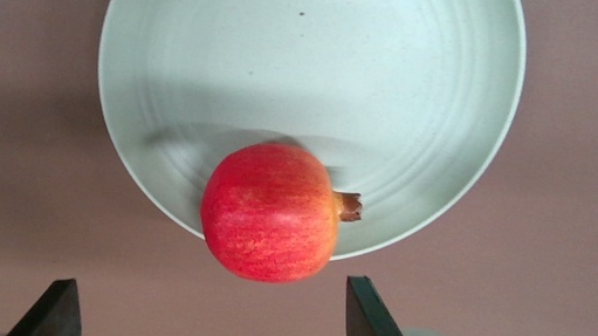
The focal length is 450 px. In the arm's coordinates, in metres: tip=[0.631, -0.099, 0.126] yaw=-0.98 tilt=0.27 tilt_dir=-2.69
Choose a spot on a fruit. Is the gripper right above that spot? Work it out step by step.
Fruit: at (269, 211)
Spot straight below the gripper: (225, 180)
Offset right in the picture: about 0.023 m
Offset up in the picture: about -0.009 m
Picture right, in the arm's axes = (cos(yaw), sin(yaw)) = (cos(-0.98), sin(-0.98)) = (0.557, -0.830)
Picture up, in the arm's axes = (-sin(yaw), cos(yaw)) = (0.830, 0.557)
Move = offset right * picture right + offset up * picture up = 0.023 * (0.557, -0.830) + (-0.009) * (0.830, 0.557) = (0.005, -0.024) m
Target = tip + move = (0.631, -0.099) + (0.005, -0.024) = (0.636, -0.123) m
Distance to move = sqrt(0.005^2 + (-0.024)^2) = 0.025 m
Lined up (within 0.02 m)? 0.025 >= 0.02, so no
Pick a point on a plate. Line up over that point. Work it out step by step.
Plate: at (334, 14)
Spot straight below the gripper: (225, 180)
Offset right in the picture: about 0.058 m
Offset up in the picture: about 0.078 m
Picture right, in the arm's axes = (cos(yaw), sin(yaw)) = (cos(-0.98), sin(-0.98)) = (0.557, -0.830)
Picture up, in the arm's axes = (-sin(yaw), cos(yaw)) = (0.830, 0.557)
Move = offset right * picture right + offset up * picture up = 0.058 * (0.557, -0.830) + 0.078 * (0.830, 0.557) = (0.097, -0.005) m
Target = tip + move = (0.631, -0.099) + (0.097, -0.005) = (0.728, -0.104) m
Distance to move = sqrt(0.097^2 + (-0.005)^2) = 0.097 m
Lined up before the move (within 0.02 m)? 0.097 >= 0.02, so no
